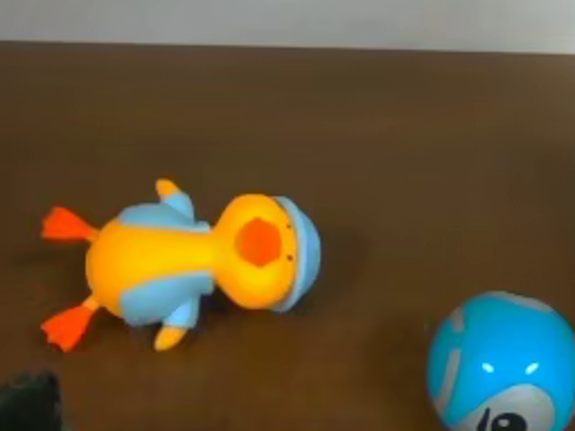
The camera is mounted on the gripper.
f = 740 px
From the lens, the surface at column 276, row 53 is about 61.5 centimeters away.
From the lens, the surface at column 463, row 213 is about 41.3 centimeters away.
From the lens, the surface at column 269, row 405 is about 31.7 centimeters away.
From the lens, the surface at column 109, row 368 is about 34.3 centimeters away.
From the lens, the surface at column 158, row 269 is about 33.1 centimeters away.
From the lens, the surface at column 140, row 355 is about 34.7 centimeters away.
The surface at column 109, row 368 lies at a distance from the surface at column 276, row 53 of about 34.4 centimeters.
